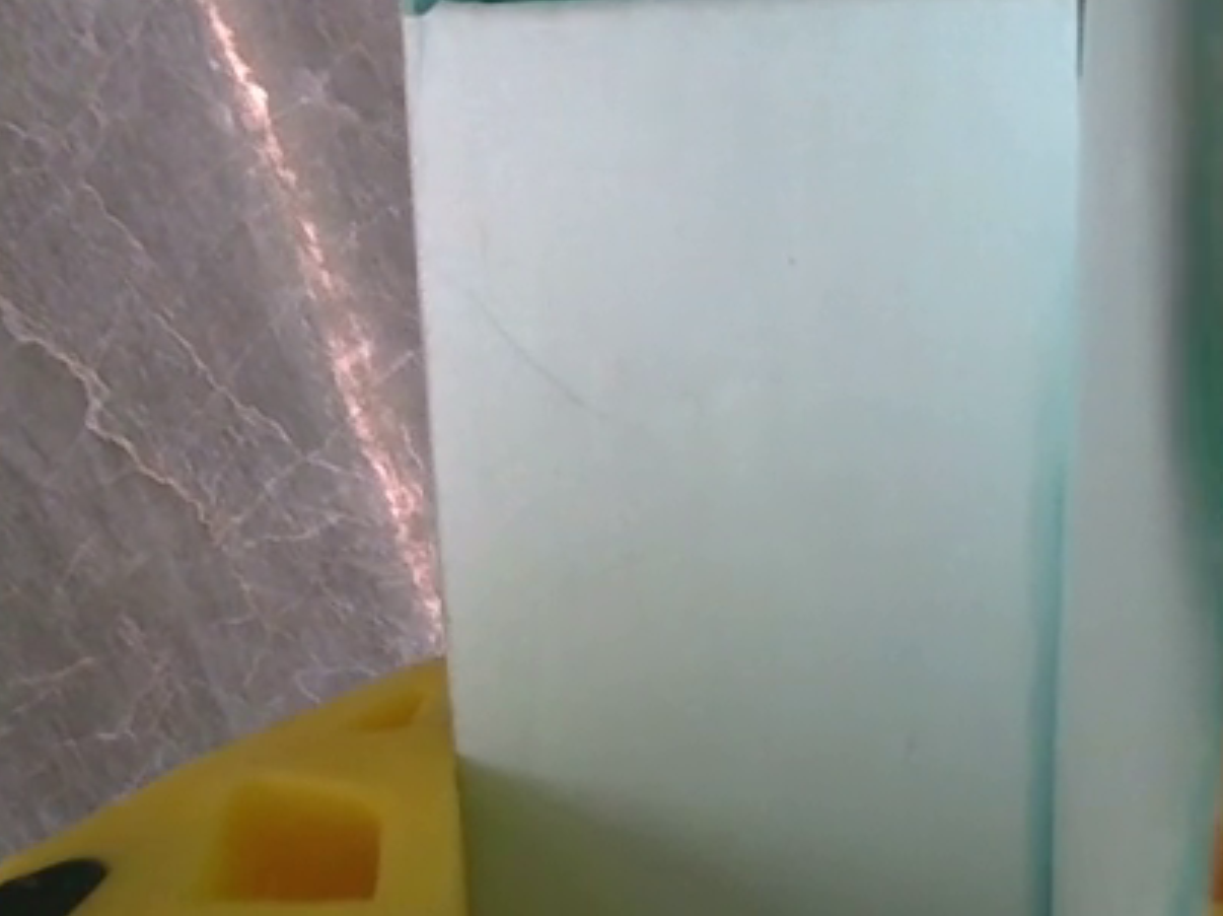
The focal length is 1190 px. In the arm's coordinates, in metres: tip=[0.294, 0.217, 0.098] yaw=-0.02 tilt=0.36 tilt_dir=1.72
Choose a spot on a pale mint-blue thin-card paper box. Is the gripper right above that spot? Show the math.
Pale mint-blue thin-card paper box: pixel (825, 217)
Where the gripper would land: (798, 732)
Error right in the image ≈ 0.003 m
Error up in the image ≈ 0.041 m
Image right, in the arm's axes = (cos(yaw), sin(yaw)) = (cos(-0.02), sin(-0.02)) = (1.000, -0.020)
Image up, in the arm's axes = (-sin(yaw), cos(yaw)) = (0.020, 1.000)
Move = error right · image right + error up · image up = 0.003 · (1.000, -0.020) + 0.041 · (0.020, 1.000) = (0.004, 0.041) m
Goal = tip + move = (0.294, 0.217) + (0.004, 0.041) = (0.298, 0.258) m
Length of the move = √(0.004² + 0.041²) = 0.041 m
Lined up (within 0.02 m)? 0.041 ≥ 0.02, so no
